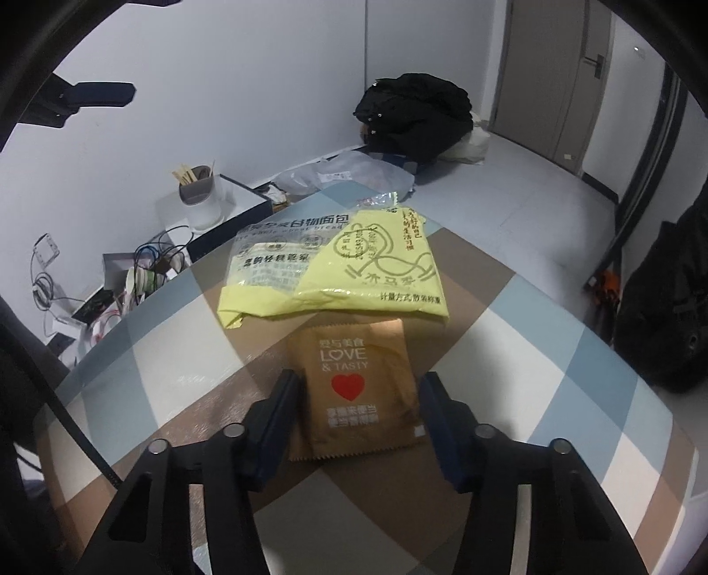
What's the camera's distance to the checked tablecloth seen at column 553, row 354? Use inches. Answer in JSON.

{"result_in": 4.9}

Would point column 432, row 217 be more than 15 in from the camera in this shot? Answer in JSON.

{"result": true}

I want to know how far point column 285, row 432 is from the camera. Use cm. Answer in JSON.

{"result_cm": 8.8}

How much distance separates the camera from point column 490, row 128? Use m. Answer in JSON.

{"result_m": 1.717}

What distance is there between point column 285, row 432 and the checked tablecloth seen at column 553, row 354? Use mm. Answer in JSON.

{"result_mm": 142}

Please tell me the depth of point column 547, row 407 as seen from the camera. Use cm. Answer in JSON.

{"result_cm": 10.8}

